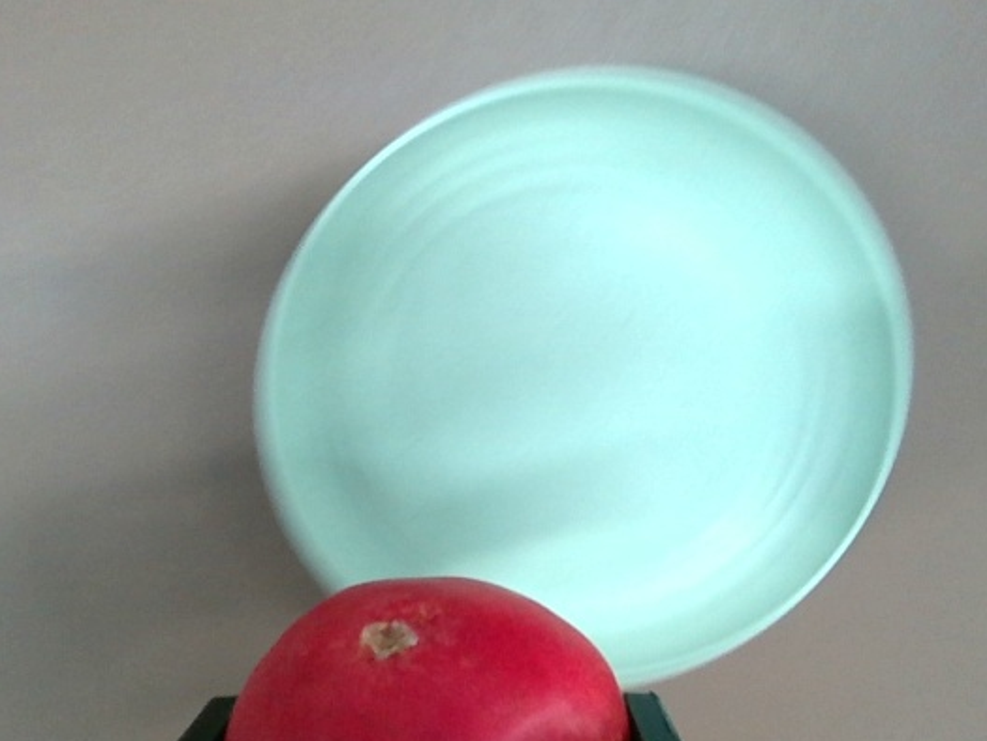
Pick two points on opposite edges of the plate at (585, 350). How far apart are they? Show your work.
True size ≈ 21.9 cm
Edge pixels: (291, 263), (894, 456)
Apparent size = sqrt((894 - 291)^2 + (456 - 263)^2) = 633 px
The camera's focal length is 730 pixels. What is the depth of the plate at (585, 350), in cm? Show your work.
Distance = focal length * true size / apparent size = 730 * 21.9 / 633 = 25.3 cm
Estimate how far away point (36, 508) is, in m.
0.298
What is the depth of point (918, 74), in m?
0.236
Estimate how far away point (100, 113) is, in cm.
24.5
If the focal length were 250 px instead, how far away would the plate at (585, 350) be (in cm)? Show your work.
Distance = focal length * true size / apparent size = 250 * 21.9 / 633 = 8.6 cm
